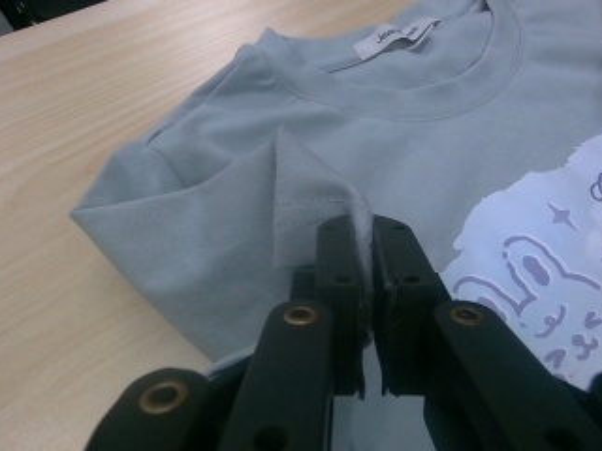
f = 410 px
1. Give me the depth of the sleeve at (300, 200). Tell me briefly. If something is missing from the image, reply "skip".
13.0 cm.
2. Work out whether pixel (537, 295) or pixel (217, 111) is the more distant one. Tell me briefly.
Pixel (217, 111) is the more distant one.
